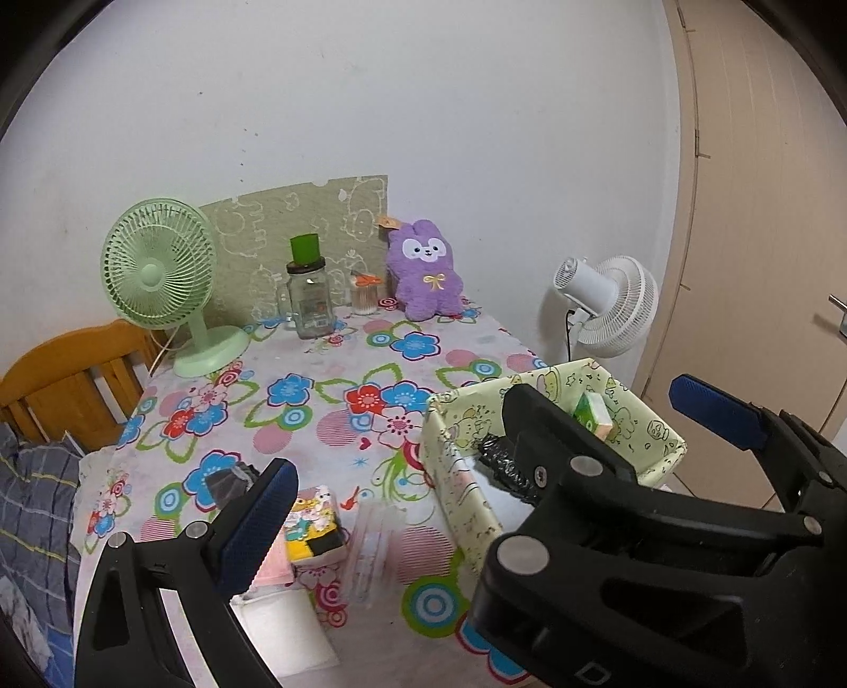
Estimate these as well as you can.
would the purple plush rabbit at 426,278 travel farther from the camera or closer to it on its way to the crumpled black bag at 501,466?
Closer.
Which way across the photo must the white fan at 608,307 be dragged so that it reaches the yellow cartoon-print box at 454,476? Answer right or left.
Left.
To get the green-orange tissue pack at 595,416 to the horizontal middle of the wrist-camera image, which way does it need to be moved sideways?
Left.
